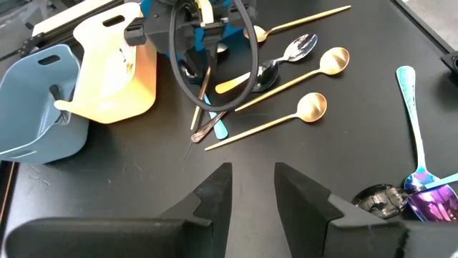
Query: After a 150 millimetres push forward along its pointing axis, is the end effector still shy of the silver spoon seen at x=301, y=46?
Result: Yes
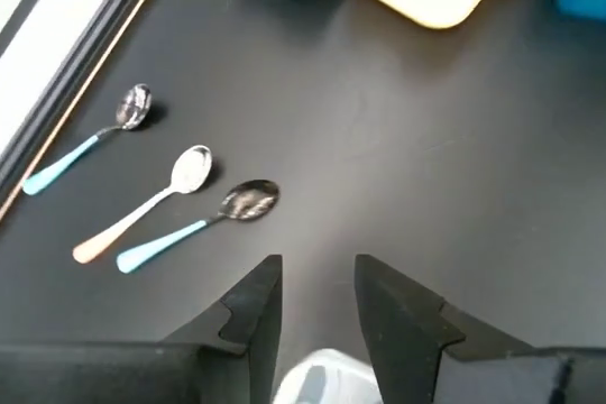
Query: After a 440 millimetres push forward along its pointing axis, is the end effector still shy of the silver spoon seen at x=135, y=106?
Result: No
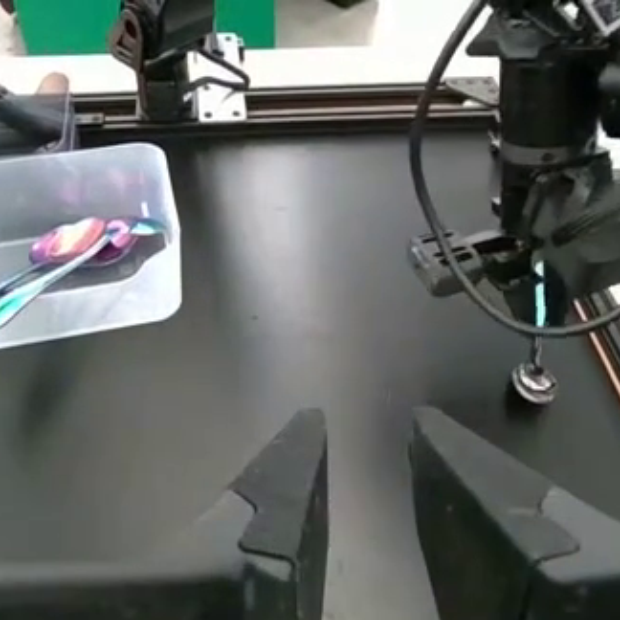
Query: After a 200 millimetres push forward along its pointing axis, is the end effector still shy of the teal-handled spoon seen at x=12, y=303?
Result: Yes
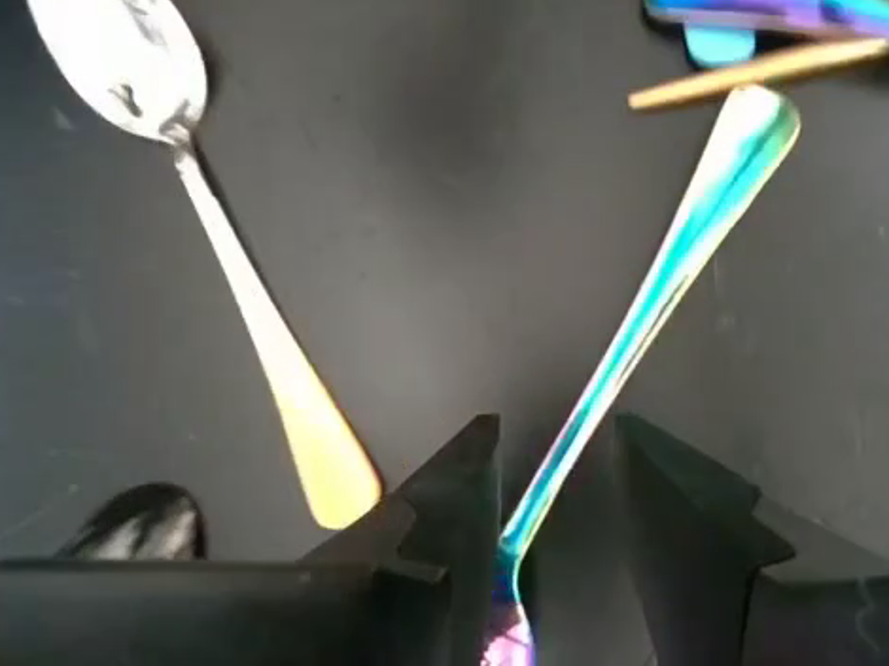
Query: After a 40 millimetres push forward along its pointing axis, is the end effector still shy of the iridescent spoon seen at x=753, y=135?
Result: Yes
